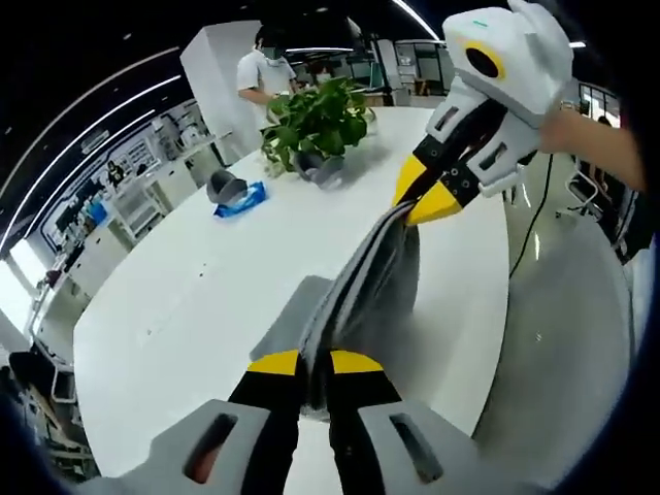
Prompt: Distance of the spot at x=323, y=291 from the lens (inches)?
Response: 14.0 in

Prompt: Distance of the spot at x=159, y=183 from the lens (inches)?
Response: 75.9 in

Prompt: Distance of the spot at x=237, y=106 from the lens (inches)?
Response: 93.9 in

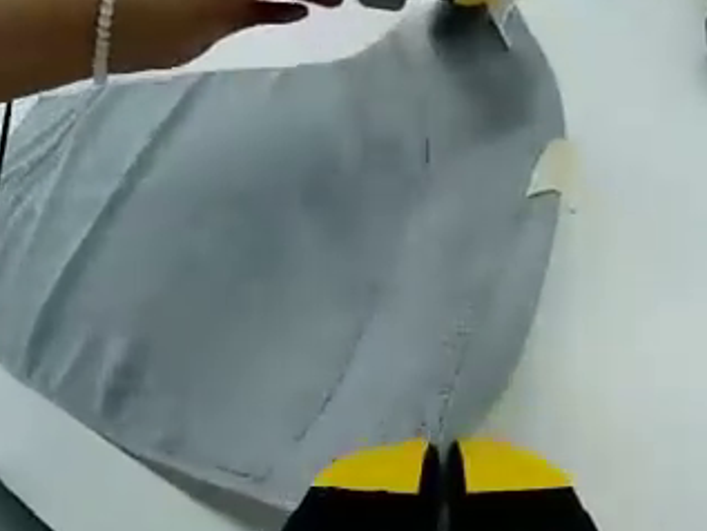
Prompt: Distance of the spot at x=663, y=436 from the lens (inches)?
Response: 7.1 in

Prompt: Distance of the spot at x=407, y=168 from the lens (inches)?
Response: 12.0 in

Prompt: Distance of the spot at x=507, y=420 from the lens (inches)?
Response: 8.3 in

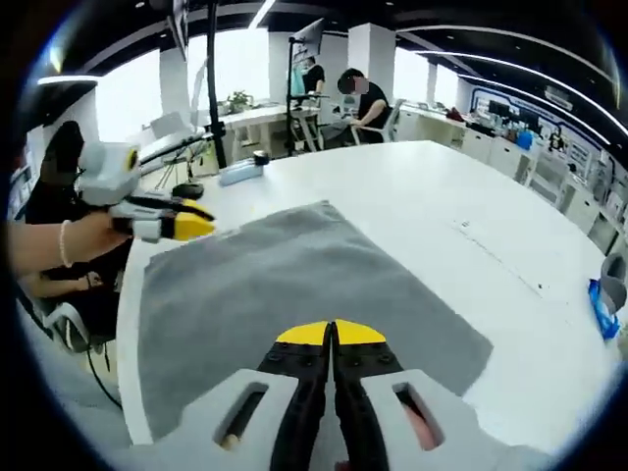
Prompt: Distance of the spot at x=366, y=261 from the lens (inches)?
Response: 10.5 in

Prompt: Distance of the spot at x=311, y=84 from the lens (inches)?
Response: 90.9 in

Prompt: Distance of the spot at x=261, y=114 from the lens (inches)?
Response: 75.3 in

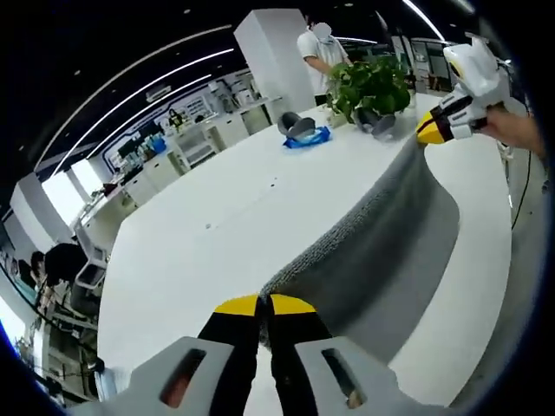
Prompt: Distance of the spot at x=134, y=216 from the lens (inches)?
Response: 29.7 in

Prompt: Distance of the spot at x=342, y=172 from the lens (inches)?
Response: 16.9 in

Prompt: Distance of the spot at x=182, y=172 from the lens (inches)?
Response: 96.4 in

